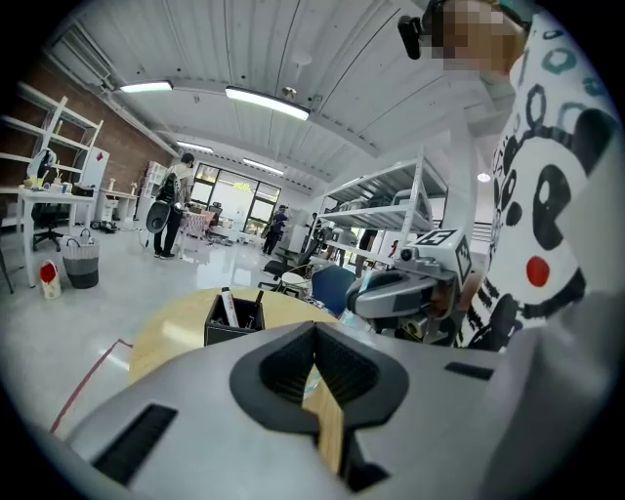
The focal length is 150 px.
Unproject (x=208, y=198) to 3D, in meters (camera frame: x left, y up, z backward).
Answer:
(3.584, 1.727, -4.367)

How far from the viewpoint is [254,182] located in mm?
4722

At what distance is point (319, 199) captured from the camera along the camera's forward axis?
4.924 m

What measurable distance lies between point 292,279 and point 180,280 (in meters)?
1.576

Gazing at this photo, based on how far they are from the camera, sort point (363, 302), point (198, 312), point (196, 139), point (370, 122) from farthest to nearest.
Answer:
point (196, 139)
point (370, 122)
point (198, 312)
point (363, 302)

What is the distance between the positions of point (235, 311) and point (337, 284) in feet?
3.771

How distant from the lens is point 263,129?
265.0 cm

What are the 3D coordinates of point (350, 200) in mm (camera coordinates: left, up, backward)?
(-717, 895, -2639)

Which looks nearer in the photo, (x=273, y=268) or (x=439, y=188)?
(x=439, y=188)

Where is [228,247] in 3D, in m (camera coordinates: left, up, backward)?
(2.491, 0.023, -4.041)

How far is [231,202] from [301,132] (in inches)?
134.73

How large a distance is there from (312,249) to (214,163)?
5059 mm

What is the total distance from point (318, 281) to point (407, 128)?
2.499 meters

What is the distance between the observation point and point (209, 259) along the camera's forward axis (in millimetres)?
2735

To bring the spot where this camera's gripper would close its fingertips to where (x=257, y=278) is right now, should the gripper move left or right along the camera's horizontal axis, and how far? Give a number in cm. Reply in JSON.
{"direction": "left", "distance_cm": 105.0}

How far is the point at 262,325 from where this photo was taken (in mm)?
222

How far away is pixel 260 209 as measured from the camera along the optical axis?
16.287ft

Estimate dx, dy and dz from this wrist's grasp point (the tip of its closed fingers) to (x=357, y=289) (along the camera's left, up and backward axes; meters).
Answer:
(-0.045, 0.006, -0.050)

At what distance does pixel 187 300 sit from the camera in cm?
36.0

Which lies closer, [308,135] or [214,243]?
[308,135]

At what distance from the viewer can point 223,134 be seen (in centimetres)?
298.1

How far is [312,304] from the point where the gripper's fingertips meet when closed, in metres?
1.238

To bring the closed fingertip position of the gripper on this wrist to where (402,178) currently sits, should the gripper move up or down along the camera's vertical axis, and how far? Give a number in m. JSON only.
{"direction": "up", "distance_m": 0.790}

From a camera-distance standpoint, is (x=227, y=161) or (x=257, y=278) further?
(x=227, y=161)

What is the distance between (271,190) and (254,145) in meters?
1.772

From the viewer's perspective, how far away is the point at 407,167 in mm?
1102

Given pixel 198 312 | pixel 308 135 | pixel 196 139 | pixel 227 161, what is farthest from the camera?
pixel 227 161
